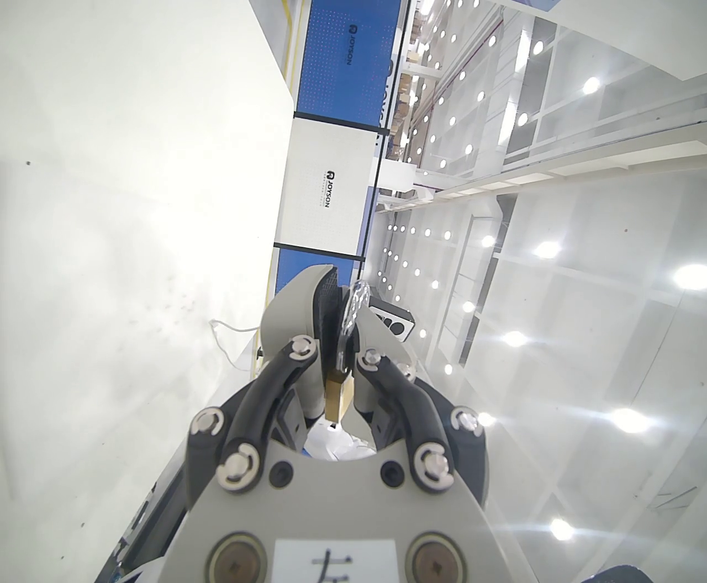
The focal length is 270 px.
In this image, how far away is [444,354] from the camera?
10.293m

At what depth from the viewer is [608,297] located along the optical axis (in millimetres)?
5605

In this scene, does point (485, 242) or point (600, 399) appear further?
point (485, 242)

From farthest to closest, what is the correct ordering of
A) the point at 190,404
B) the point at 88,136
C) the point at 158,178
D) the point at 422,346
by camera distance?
the point at 422,346
the point at 190,404
the point at 158,178
the point at 88,136

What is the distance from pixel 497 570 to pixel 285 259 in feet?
10.606

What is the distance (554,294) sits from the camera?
6.816 metres

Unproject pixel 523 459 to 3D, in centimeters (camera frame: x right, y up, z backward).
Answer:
(482.2, -450.5, -676.2)

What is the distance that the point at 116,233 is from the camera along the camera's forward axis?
0.188m

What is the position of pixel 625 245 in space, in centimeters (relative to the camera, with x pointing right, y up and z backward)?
(621.2, 101.3, -539.2)

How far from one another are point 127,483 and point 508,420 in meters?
9.429

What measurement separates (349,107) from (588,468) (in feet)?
27.363

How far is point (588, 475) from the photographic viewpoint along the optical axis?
529.3 cm

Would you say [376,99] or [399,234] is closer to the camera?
[376,99]

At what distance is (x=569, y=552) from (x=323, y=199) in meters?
9.111

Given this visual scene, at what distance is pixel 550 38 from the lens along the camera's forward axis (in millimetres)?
6501

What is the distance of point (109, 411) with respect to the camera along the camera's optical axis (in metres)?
0.214

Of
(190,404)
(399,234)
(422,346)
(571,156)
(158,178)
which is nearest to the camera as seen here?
(158,178)

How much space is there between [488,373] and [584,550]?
4562 millimetres

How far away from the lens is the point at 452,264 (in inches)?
399.15

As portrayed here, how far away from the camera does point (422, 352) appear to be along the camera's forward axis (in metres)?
11.422

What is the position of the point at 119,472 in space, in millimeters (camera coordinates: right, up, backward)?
(-222, -179, -242)

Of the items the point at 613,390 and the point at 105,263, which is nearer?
the point at 105,263

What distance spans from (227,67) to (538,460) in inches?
365.00
